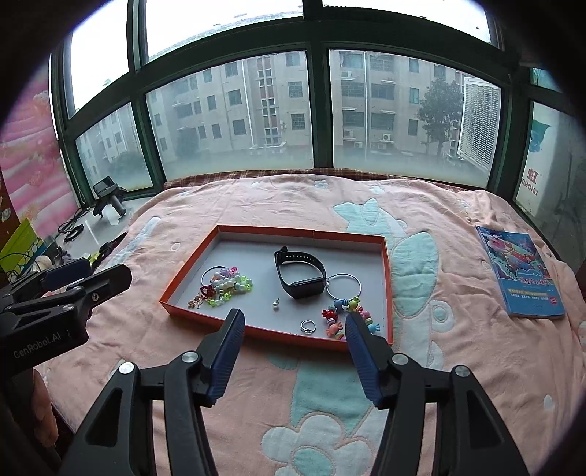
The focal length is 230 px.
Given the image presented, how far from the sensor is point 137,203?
0.719 meters

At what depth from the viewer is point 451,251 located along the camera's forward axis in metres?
0.335

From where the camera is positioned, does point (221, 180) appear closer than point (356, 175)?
No

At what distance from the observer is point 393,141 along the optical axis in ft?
1.783

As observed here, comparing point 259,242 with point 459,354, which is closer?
point 459,354

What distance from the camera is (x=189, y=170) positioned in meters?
0.704

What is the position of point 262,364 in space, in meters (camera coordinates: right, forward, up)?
(-0.035, 0.228, -0.123)

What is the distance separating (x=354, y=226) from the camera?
42.1 centimetres

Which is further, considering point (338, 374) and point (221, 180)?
point (221, 180)

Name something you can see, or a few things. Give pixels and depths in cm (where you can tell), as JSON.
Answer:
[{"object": "wire hoop", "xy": [206, 271]}, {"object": "orange-rimmed tray", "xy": [300, 231], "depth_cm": 37.4}, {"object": "small silver ring", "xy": [308, 326]}, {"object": "pearl earring", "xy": [275, 304], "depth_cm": 29.1}, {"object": "black smart band", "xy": [300, 278]}, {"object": "blue book", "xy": [520, 271]}]

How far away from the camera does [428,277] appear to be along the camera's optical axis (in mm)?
299

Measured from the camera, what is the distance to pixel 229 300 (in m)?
0.304

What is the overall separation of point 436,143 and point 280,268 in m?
0.588

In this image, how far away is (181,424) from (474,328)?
12.87 inches

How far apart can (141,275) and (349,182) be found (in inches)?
20.94

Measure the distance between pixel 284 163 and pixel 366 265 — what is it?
0.456 metres

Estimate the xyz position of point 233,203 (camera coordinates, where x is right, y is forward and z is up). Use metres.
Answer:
(-0.150, 0.534, 0.125)

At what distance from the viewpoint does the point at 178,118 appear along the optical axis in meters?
0.578
